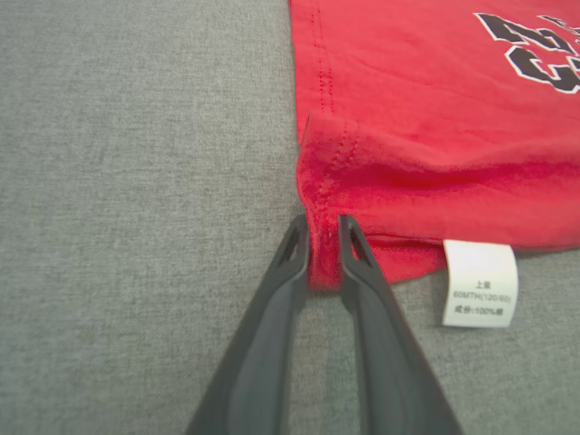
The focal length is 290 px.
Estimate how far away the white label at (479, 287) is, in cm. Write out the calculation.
Actual span ≈ 2.9 cm
Endpoints: (479, 327), (481, 243)
Span in pixels = √((481 - 479)² + (327 - 243)²) = 84 px
Depth = focal length · actual span / span in pixels = 290 · 2.9 / 84 = 10.0 cm
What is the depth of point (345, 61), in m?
0.150
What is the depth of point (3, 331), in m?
0.081
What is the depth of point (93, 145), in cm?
10.8
